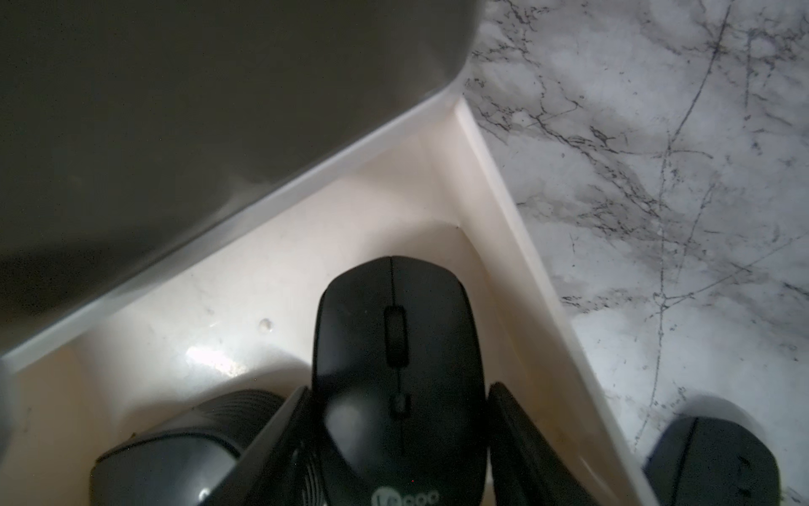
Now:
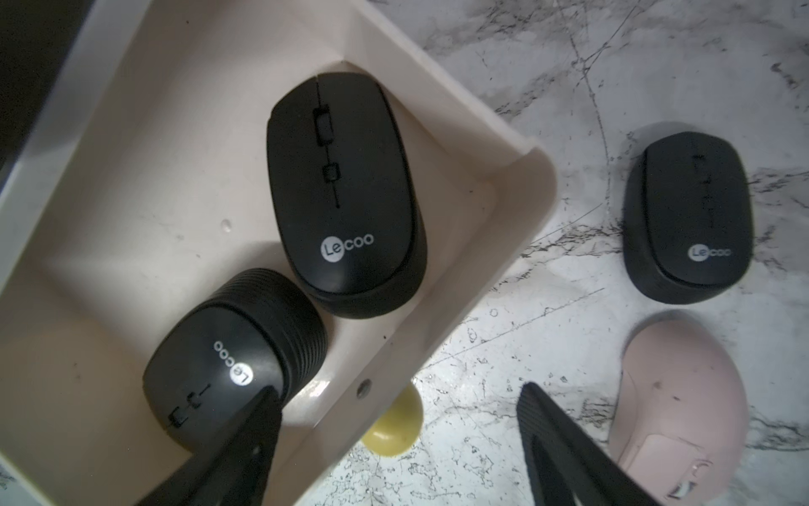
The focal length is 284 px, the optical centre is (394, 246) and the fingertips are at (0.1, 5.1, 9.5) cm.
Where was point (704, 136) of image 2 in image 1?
[754, 439]
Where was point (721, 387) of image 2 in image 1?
out of view
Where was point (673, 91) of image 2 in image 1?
[737, 372]
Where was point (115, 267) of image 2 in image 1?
[129, 311]
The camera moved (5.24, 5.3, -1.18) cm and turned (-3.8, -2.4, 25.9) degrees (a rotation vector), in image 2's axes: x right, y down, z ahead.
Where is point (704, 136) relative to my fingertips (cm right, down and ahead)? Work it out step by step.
Match in image 1: (754, 439)
Lens distortion: small
Corrected for the turn = (754, 439) rotated by (3.8, 2.4, -25.9) degrees = (825, 242)
Shift in x = 825 - 704 = 121 px
Pixels from centre = 825 - 394 = 431 px
Depth = (focal length × move right - pixels from centre × move ahead) / shift = (284 × 5.24 - 431 × (-1.18)) / 121 = (1488.16 - (-508.58)) / 121 = 1996.74 / 121 = 16.5 cm
Right of the camera ≈ 18.1 cm
Down from the camera ≈ -6.0 cm
Offset = (right, down, depth) - fingertips = (18.1, -6.0, 16.5) - (0.1, 5.1, 9.5) = (18.0, -11.1, 7.0) cm
Is that point where the fingertips would close? no
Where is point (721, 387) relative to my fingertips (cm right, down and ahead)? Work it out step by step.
Match in image 1: out of view, so can't triangulate
Depth ≈ 16.3 cm
Right of the camera ≈ 18.8 cm
Down from the camera ≈ 7.6 cm
Offset = (right, down, depth) - fingertips = (18.8, 7.6, 16.3) - (0.1, 5.1, 9.5) = (18.7, 2.5, 6.8) cm
Is that point where the fingertips would close? no
